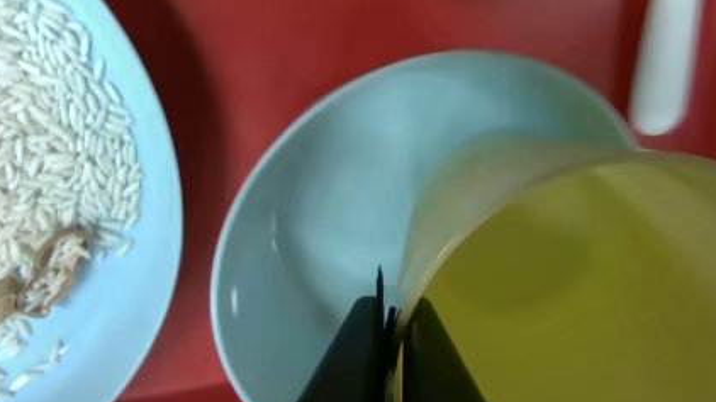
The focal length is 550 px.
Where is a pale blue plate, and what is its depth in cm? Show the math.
Position in the image: (316, 228)
Endpoints: (213, 327), (550, 66)
Apparent size = sqrt((550 - 213)^2 + (327 - 66)^2) = 426 px
Actual size ≈ 13.0 cm
Distance from the camera = focal length * actual size / apparent size = 550 * 13.0 / 426 = 16.8 cm
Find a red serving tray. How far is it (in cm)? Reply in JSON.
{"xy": [267, 9], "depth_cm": 15.6}
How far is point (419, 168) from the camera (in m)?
0.17
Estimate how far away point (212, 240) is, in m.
0.17
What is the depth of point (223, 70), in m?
0.16
